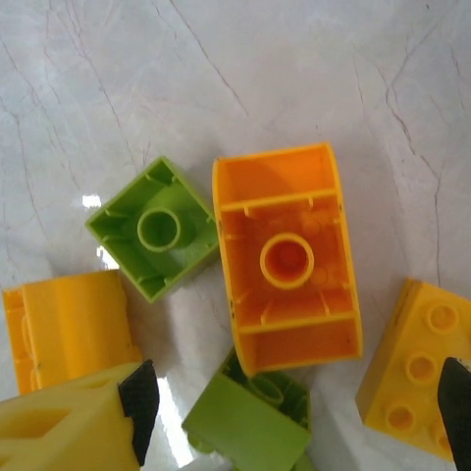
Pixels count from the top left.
The distance between the lens and the green brick at (249,422) is 10.4cm.
Measured sideways from the fingers, the position of the upturned orange brick at (287,260) is 0.3cm left.
Relative to the gripper, the green brick at (249,422) is on the left.
Judging by the wrist camera, the tool tip reaches alignment with the upturned orange brick at (287,260) by moving up.
Ignoring sideways offset, the upturned orange brick at (287,260) is ahead of the fingertips along the tool axis by 2.0cm.
